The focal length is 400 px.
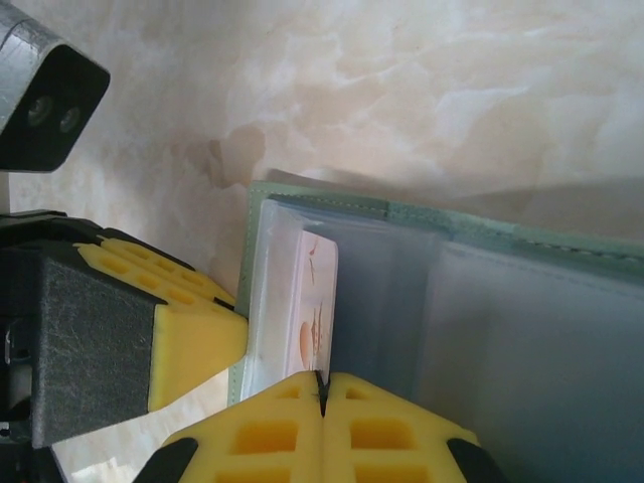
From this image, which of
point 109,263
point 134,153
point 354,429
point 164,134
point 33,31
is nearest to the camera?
point 354,429

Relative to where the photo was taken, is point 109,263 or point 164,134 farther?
point 164,134

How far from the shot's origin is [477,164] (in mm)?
96

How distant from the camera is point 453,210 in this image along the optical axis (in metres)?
0.100

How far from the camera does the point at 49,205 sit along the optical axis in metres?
0.353

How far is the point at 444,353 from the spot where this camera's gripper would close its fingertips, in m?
0.030

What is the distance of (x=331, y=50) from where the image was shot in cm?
12.8

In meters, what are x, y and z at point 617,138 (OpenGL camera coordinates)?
(0.059, 0.021, -0.078)

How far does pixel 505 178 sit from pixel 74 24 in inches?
14.19

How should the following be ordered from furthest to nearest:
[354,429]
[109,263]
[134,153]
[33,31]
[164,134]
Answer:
[134,153]
[164,134]
[109,263]
[33,31]
[354,429]

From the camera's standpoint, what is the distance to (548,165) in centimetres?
8.6

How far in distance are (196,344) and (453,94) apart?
0.106 m

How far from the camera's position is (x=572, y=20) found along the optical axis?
0.083 metres

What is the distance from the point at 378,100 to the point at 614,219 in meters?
0.068

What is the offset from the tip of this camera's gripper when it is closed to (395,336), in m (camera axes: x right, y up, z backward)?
(0.019, 0.011, -0.011)

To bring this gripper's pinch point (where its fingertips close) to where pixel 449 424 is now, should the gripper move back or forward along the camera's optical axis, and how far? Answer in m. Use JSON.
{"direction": "back", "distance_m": 0.026}

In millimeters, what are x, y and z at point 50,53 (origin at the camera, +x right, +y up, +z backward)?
(-72, 51, -104)

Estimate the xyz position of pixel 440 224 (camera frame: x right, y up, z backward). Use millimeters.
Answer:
(29, 5, -99)

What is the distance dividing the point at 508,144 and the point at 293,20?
0.304ft

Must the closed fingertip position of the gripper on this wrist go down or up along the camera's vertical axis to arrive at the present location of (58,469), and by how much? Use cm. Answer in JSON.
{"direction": "down", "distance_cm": 15.3}

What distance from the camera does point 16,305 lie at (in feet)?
0.368

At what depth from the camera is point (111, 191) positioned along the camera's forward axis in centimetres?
25.5

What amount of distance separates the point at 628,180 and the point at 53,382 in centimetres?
15.2

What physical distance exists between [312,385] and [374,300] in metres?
0.035

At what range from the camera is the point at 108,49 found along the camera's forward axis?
10.30 inches

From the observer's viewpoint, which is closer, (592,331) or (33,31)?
(592,331)

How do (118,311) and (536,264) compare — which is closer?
(536,264)
